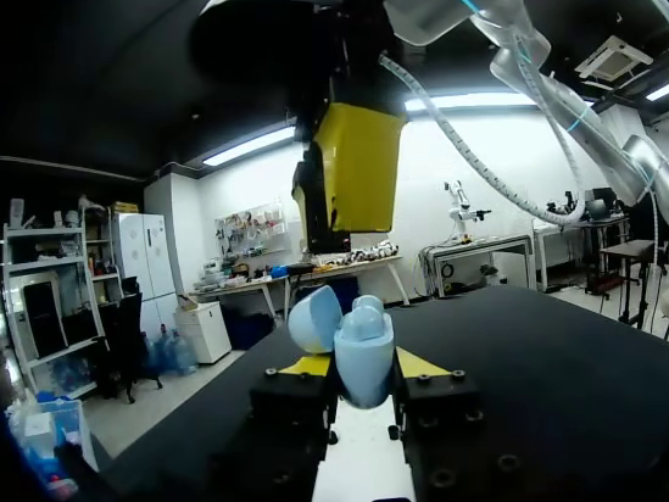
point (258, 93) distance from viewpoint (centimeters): 286
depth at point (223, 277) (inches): 128
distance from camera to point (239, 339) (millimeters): 2790
